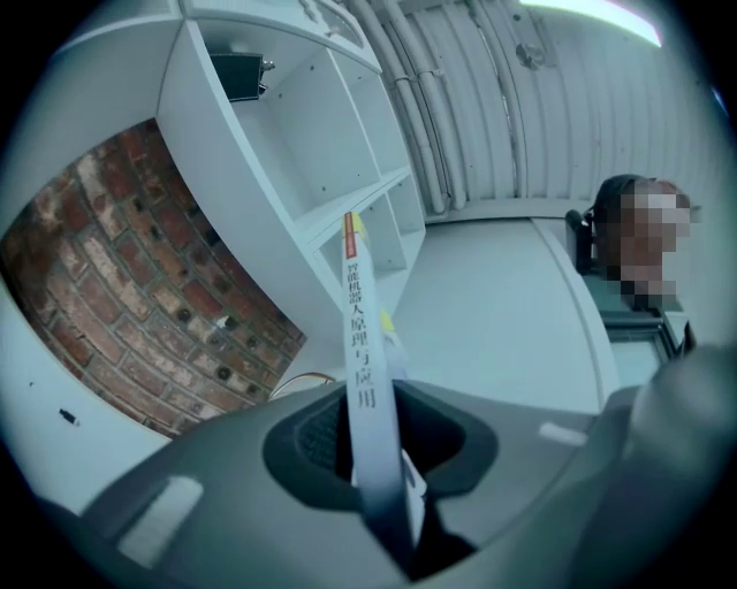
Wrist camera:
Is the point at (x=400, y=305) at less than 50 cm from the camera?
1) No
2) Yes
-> 1
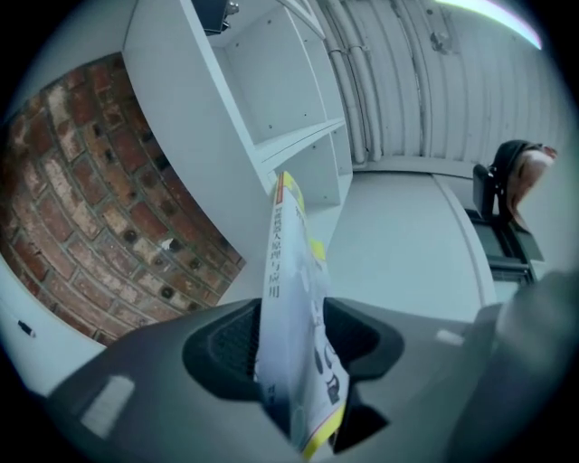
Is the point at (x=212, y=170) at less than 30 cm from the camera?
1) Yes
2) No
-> 1
